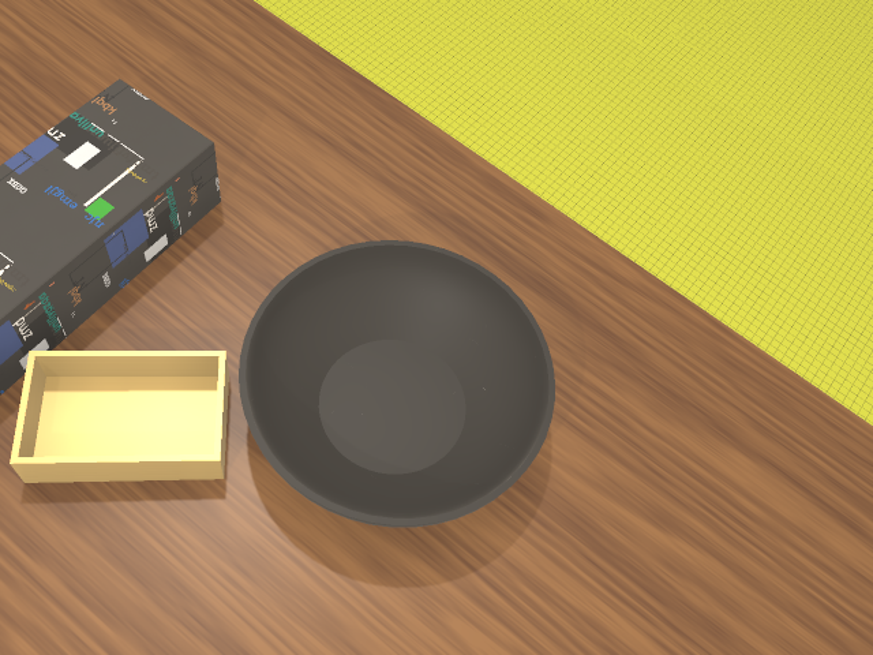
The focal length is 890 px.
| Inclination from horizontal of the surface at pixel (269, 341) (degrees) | 55 |
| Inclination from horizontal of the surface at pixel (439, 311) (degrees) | 39 |
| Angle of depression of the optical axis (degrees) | 59 |
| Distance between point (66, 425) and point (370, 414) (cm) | 19.9 |
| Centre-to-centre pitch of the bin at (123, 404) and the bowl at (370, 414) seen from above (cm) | 17.5 |
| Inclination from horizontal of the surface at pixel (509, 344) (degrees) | 50 |
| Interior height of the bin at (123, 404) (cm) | 3.0 |
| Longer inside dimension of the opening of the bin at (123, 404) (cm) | 11.5 |
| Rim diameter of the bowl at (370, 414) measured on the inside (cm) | 19.7 |
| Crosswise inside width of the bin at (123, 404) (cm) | 6.9 |
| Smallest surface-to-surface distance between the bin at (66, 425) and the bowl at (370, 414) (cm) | 1.5 |
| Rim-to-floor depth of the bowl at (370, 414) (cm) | 5.2 |
